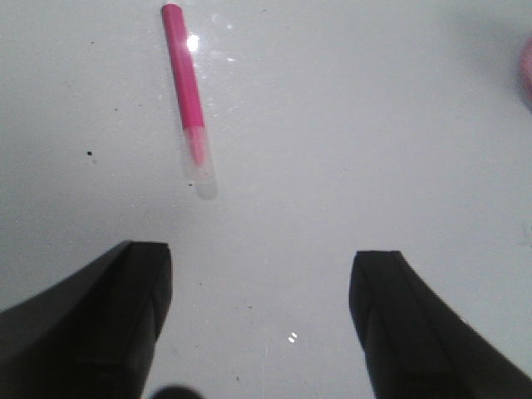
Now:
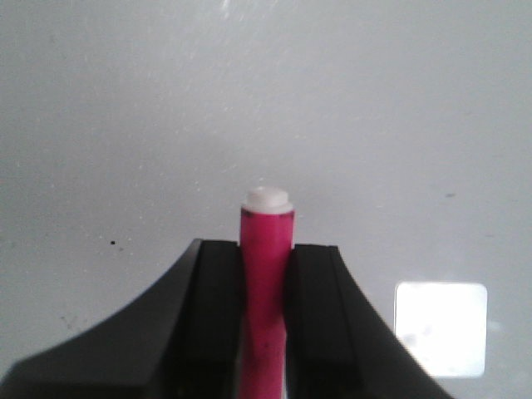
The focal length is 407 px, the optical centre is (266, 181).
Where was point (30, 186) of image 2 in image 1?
[56, 18]
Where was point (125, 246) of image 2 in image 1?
[106, 44]
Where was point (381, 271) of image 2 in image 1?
[242, 48]
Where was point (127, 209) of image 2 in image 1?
[107, 26]
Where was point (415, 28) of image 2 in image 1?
out of view
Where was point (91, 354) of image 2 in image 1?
on the gripper
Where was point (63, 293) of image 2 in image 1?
[73, 69]
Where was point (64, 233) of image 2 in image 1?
[74, 39]
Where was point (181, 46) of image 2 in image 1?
out of view
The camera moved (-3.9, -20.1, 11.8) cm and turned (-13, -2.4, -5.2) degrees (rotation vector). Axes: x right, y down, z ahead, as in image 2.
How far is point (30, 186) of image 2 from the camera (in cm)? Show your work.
Match in image 1: (56, 18)
Lens distortion: small
With the camera's turn undone = (56, 18) rotated by (13, 2.4, 5.2) degrees = (72, -118)
Shift in y = -118 - 186 = -304 px
Pixels from centre = -118 - 181 = -299 px
Depth = (focal length · move down - pixels from centre · move ahead) / shift = (407 · (-20.1) - (-299) · 11.8) / (-304) = (-8180.7 - (-3528.2)) / (-304) = -4652.5 / (-304) = 15.3 cm
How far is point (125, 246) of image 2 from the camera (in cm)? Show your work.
Match in image 1: (106, 44)
Lens distortion: small
With the camera's turn undone = (106, 44) rotated by (13, 2.4, 5.2) degrees = (127, -81)
Shift in y = -81 - 246 = -327 px
Pixels from centre = -81 - 181 = -262 px
Depth = (focal length · move down - pixels from centre · move ahead) / shift = (407 · (-20.1) - (-262) · 11.8) / (-327) = (-8180.7 - (-3091.6)) / (-327) = -5089.1 / (-327) = 15.6 cm
